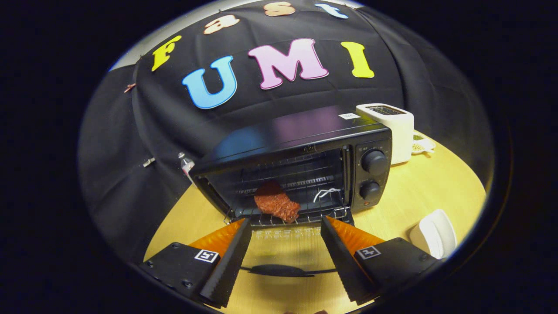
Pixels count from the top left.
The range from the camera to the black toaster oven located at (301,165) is 355mm.
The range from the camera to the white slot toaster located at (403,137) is 258mm.
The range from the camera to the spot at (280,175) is 348mm.
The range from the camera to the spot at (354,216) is 238mm.
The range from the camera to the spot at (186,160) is 482mm.
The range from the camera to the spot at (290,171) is 349mm.
